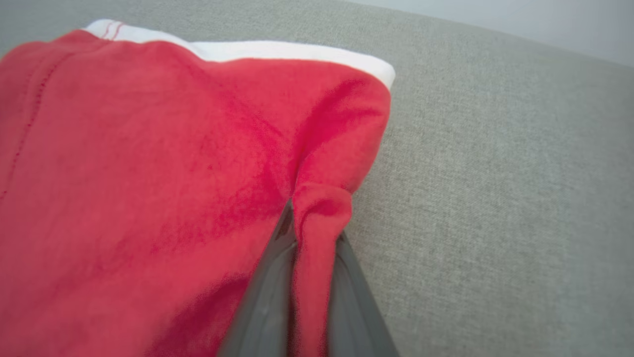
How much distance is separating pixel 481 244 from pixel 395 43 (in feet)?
0.469

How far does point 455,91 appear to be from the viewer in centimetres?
14.4

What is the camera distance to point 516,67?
15.5 centimetres

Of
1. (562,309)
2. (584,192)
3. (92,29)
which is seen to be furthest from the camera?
(92,29)

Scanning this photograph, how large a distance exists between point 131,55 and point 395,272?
20.9 centimetres

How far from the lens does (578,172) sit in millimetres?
119

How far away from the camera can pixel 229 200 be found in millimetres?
107

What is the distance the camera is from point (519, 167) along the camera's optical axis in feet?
0.395

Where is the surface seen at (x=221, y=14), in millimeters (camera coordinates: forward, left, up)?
(189, 77, 146)

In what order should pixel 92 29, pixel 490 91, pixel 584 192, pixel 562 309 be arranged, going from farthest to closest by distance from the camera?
pixel 92 29, pixel 490 91, pixel 584 192, pixel 562 309

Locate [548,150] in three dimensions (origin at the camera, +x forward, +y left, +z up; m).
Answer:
(0.125, -0.122, 0.025)

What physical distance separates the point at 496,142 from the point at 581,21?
0.175 metres

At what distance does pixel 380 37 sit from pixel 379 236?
0.146 metres

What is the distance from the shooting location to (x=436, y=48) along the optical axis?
0.164m

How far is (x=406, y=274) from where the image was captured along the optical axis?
0.101m

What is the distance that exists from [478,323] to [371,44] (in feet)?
0.570

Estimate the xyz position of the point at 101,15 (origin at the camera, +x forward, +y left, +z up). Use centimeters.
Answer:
(19.8, 18.9, 15.8)

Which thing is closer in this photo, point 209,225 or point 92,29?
point 209,225

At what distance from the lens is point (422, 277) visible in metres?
0.100

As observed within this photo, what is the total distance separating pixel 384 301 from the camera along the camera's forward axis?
9.7 cm

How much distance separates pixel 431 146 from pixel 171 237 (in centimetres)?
13.1

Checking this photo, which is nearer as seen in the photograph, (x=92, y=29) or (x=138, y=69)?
(x=138, y=69)

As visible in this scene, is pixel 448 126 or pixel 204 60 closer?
pixel 448 126
